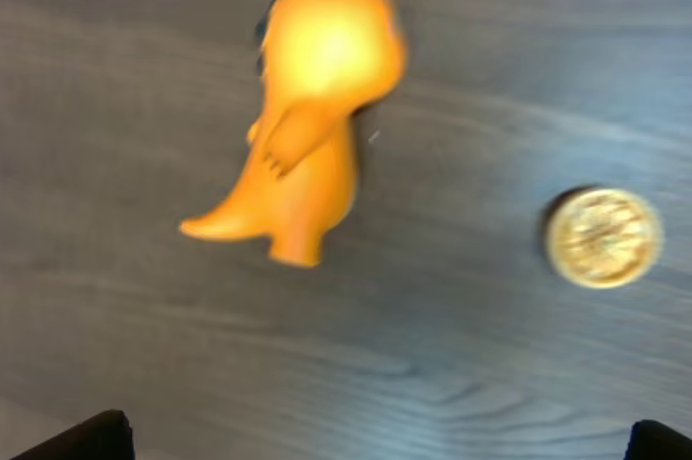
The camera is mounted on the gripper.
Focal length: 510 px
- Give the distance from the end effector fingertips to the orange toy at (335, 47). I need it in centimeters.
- ~18.4 centimeters
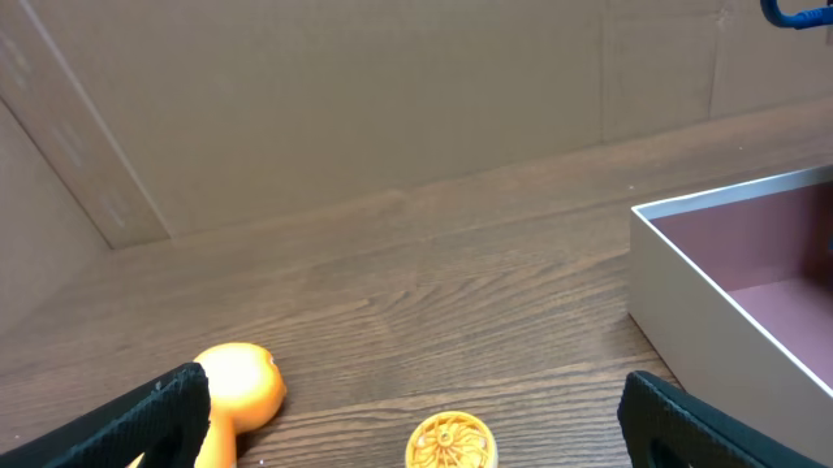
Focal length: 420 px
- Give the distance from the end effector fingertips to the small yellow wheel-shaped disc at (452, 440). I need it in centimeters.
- ~16.5 centimeters
